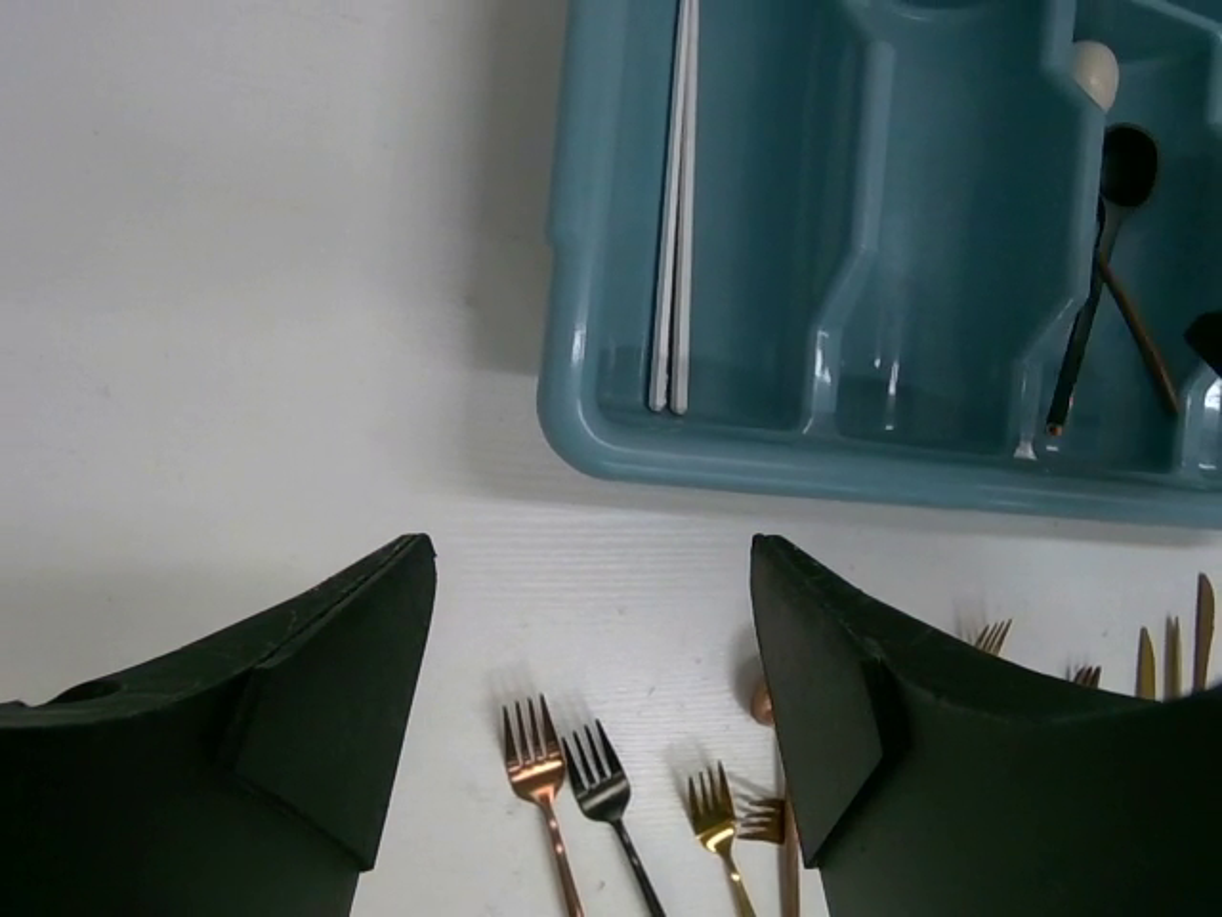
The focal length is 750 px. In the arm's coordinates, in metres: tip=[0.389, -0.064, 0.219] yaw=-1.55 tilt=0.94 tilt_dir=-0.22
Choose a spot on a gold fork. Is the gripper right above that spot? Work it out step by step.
Gold fork: at (537, 772)
Spot straight below the gripper: (466, 509)
Error right in the image ≈ 0.032 m
Error up in the image ≈ -0.127 m
Image right, in the arm's axes = (cos(yaw), sin(yaw)) = (cos(-1.55), sin(-1.55)) = (0.021, -1.000)
Image up, in the arm's axes = (-sin(yaw), cos(yaw)) = (1.000, 0.021)
Move = error right × image right + error up × image up = 0.032 × (0.021, -1.000) + (-0.127) × (1.000, 0.021) = (-0.126, -0.035) m
Target = tip + move = (0.389, -0.064) + (-0.126, -0.035) = (0.263, -0.099) m
Length of the move = √((-0.126)² + (-0.035)²) = 0.131 m
Lined up (within 0.02 m)? 0.131 ≥ 0.02, so no
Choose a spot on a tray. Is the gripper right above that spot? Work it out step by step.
Tray: at (969, 256)
Spot straight below the gripper: (466, 509)
Error right in the image ≈ 0.266 m
Error up in the image ≈ 0.132 m
Image right, in the arm's axes = (cos(yaw), sin(yaw)) = (cos(-1.55), sin(-1.55)) = (0.021, -1.000)
Image up, in the arm's axes = (-sin(yaw), cos(yaw)) = (1.000, 0.021)
Move = error right × image right + error up × image up = 0.266 × (0.021, -1.000) + 0.132 × (1.000, 0.021) = (0.138, -0.263) m
Target = tip + move = (0.389, -0.064) + (0.138, -0.263) = (0.527, -0.327) m
Length of the move = √(0.138² + (-0.263)²) = 0.297 m
Lined up (within 0.02 m)? 0.297 ≥ 0.02, so no
